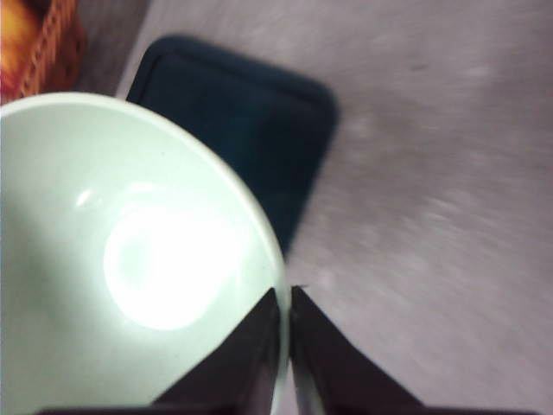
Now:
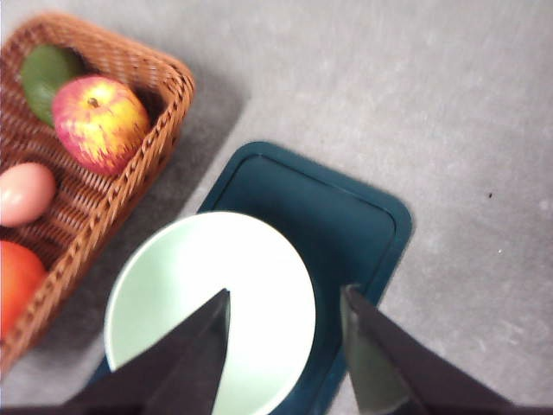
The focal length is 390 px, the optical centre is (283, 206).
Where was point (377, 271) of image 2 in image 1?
[303, 162]
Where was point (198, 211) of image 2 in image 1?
hidden
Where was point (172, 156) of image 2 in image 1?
[81, 63]
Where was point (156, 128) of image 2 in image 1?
[44, 36]
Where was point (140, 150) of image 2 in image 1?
[31, 62]
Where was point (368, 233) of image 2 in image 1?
[293, 124]
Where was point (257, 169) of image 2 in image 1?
[173, 67]
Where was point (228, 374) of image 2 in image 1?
[167, 276]
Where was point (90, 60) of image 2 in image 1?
out of view
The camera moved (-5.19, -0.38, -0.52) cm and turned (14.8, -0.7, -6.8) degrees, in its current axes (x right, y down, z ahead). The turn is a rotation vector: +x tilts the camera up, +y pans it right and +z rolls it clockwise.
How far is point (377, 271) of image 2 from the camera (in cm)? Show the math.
In image 1: (303, 162)
Lens distortion: small
Without the rotation = (303, 162) rotated by (-14.8, 0.7, 6.8) degrees = (307, 266)
Parallax in x = 307 - 377 = -70 px
Pixels from centre = 307 - 283 = 24 px
Depth = (focal length * move right - pixels from centre * move ahead) / parallax = (390 * (-5.19) - 24 * (-0.52)) / (-70) = (-2024.1 - (-12.48)) / (-70) = -2011.62 / (-70) = 28.7 cm
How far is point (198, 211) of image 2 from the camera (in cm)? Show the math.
In image 1: hidden, so can't triangulate
Depth ~ 32.8 cm
